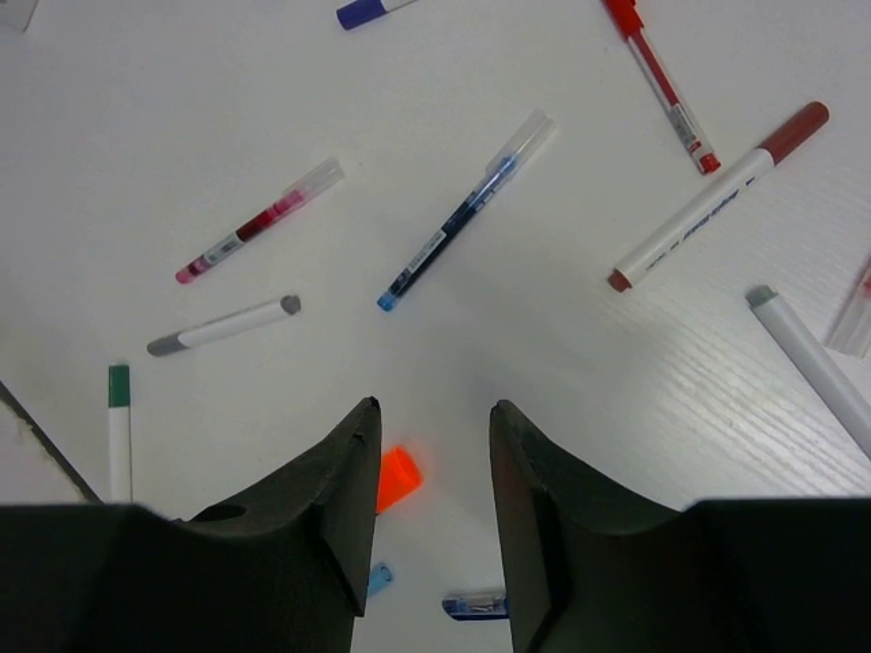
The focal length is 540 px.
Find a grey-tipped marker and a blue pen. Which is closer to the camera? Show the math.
Grey-tipped marker: at (225, 328), depth ≈ 35.5 cm
Blue pen: at (463, 219), depth ≈ 30.0 cm
Comparison: 30.0 < 35.5
Closer to the camera: blue pen
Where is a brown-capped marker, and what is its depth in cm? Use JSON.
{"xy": [715, 203], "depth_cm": 25.7}
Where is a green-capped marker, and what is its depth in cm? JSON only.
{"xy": [120, 429], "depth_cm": 38.0}
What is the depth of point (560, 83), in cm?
29.0
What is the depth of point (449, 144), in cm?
31.0
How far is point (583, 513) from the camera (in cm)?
7.2
